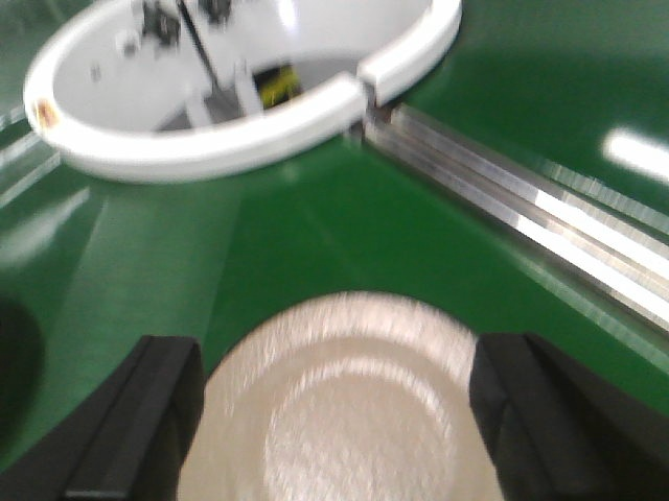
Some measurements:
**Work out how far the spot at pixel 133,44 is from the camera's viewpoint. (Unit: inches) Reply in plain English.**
Seen from the camera, the spot at pixel 133,44 lies at a depth of 34.4 inches.

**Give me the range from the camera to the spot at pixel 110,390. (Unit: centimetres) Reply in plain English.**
Measured from the camera, the spot at pixel 110,390 is 9.4 centimetres away.

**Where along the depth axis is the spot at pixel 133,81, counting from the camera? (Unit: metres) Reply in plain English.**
In camera coordinates, the spot at pixel 133,81 has a depth of 0.883 metres.

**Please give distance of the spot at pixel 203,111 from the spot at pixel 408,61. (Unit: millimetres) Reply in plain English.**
The vector from the spot at pixel 203,111 to the spot at pixel 408,61 has a length of 510 millimetres.

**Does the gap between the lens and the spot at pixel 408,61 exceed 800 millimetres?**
no

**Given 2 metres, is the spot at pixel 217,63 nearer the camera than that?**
yes

